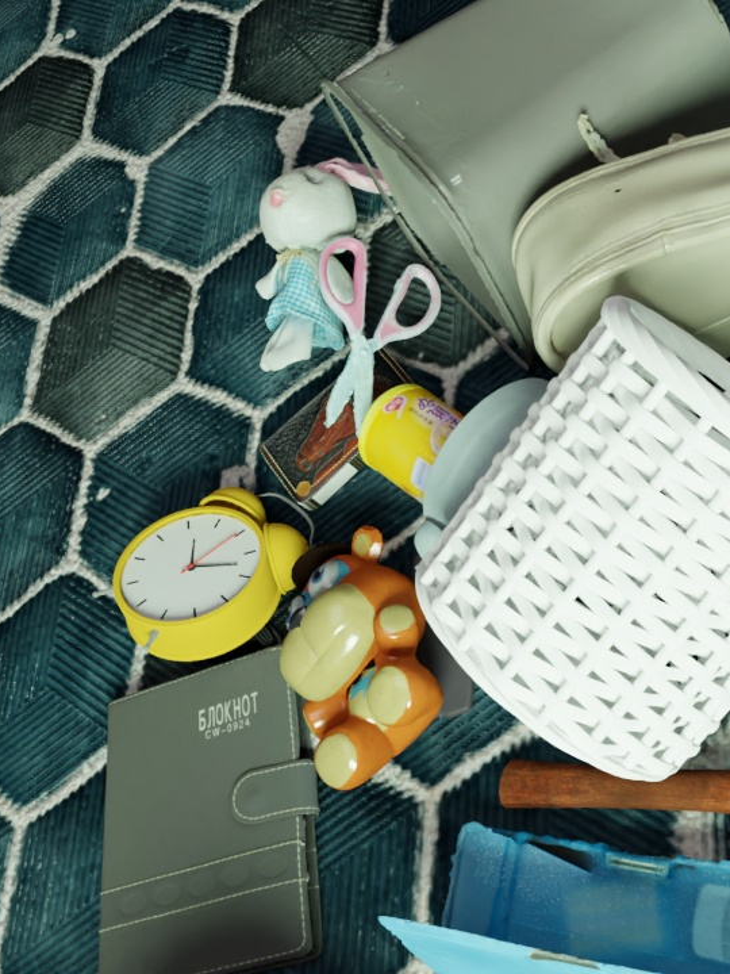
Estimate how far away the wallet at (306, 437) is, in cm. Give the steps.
Endpoints: (282, 487), (409, 375)
Real size ≈ 12.6 cm
Apparent size = sqrt((409 - 282)^2 + (487 - 375)^2) = 169 px
Focal length ≈ 1240 px
Distance = focal length * real size / apparent size = 1240 * 12.6 / 169 = 92.4 cm
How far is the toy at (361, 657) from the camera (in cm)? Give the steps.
Endpoints: (371, 527), (334, 789)
Real size ≈ 17.0 cm
Apparent size = sqrt((371 - 334)^2 + (789 - 527)^2) = 265 px
Distance = focal length * real size / apparent size = 1240 * 17.0 / 265 = 79.5 cm
